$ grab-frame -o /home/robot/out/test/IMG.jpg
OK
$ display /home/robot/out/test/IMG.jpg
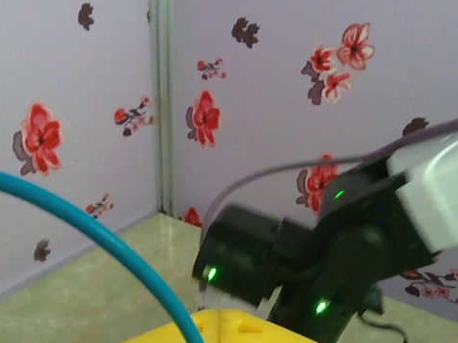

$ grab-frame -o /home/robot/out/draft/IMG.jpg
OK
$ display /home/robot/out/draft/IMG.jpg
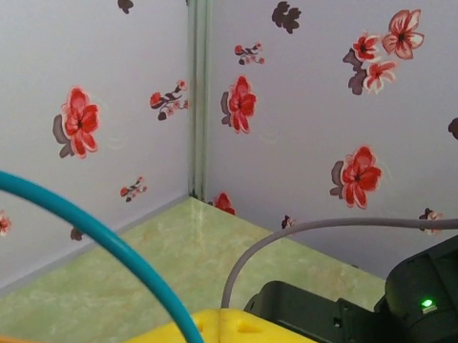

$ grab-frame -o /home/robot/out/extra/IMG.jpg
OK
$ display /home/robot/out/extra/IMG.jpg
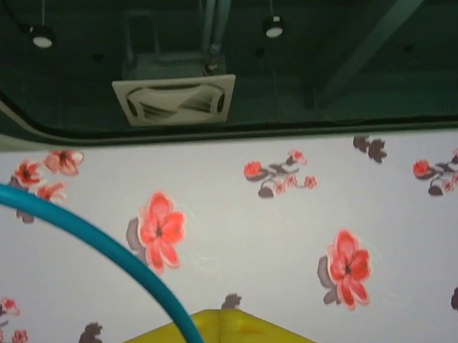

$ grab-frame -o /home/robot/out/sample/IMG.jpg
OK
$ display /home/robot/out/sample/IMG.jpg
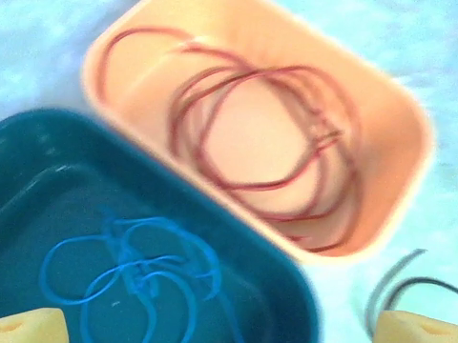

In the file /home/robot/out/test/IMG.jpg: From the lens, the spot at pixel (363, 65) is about 60.8 centimeters away.
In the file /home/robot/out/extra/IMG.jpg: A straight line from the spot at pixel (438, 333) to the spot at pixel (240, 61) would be 373.5 centimeters long.
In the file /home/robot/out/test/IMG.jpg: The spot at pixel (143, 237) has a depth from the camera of 74.5 centimeters.
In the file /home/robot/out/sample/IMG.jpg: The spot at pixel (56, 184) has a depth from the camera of 28.3 centimeters.
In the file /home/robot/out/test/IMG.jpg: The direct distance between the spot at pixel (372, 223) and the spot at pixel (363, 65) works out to 44.6 centimeters.
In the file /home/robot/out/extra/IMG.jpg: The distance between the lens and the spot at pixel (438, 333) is 57.3 centimeters.
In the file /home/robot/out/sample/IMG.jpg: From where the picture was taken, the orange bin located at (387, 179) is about 29.6 centimeters away.
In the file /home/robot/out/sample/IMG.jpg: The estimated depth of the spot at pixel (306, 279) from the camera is 22.2 centimeters.
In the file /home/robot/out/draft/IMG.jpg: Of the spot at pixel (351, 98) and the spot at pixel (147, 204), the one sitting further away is the spot at pixel (147, 204).
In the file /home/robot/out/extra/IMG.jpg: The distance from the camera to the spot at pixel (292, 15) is 345.0 centimeters.
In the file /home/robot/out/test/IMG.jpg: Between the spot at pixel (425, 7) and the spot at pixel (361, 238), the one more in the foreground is the spot at pixel (361, 238).
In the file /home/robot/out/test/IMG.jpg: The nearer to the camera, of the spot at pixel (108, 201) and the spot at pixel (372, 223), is the spot at pixel (372, 223).
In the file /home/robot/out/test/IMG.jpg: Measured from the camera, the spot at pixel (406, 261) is 23.0 centimeters away.
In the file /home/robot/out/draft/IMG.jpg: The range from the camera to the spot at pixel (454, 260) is 21.4 centimeters.
